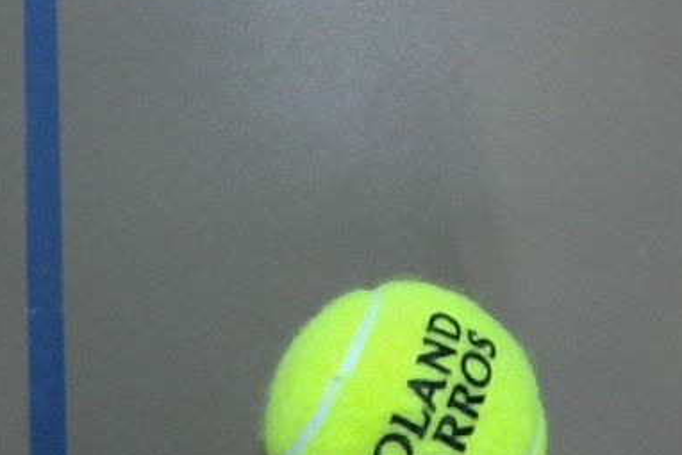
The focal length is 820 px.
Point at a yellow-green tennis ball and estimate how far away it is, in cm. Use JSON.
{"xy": [406, 423], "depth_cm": 17.9}
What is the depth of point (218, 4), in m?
0.269
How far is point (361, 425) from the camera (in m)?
0.179
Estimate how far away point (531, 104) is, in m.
0.268
